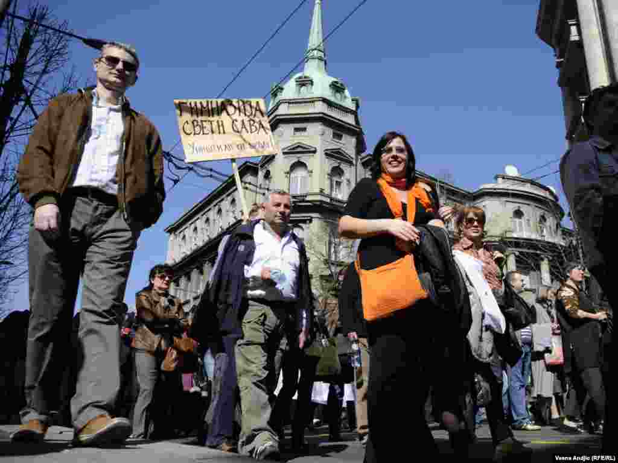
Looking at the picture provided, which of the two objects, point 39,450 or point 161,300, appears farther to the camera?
point 161,300

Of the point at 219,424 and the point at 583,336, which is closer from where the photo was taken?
the point at 219,424

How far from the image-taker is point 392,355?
276 centimetres

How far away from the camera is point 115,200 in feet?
12.0

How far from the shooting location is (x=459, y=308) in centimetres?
303

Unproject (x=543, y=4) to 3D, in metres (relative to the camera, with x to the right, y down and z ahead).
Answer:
(8.65, -8.38, 21.34)

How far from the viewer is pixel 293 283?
505cm

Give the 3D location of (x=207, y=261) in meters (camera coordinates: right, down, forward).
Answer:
(-8.98, 2.71, 51.38)

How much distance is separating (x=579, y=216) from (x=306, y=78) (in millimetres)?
43940

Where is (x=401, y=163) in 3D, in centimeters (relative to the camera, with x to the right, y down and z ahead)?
(53, -39, 333)

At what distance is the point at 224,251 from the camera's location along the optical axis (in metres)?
5.35

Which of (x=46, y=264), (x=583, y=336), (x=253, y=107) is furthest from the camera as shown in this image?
(x=253, y=107)

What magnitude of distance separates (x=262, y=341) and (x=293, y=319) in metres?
0.50

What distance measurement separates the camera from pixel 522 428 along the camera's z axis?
8242 mm

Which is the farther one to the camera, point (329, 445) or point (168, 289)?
point (168, 289)

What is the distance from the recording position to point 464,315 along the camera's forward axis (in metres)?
3.06

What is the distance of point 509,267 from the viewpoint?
4700 centimetres

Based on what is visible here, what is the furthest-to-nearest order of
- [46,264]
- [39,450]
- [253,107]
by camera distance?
[253,107]
[46,264]
[39,450]

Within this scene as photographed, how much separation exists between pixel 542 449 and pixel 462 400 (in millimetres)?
1802

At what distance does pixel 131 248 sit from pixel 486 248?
295 cm

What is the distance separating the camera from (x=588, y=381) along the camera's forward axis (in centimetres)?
635

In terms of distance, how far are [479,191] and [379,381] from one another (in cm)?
5203

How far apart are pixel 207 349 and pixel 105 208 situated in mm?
2733
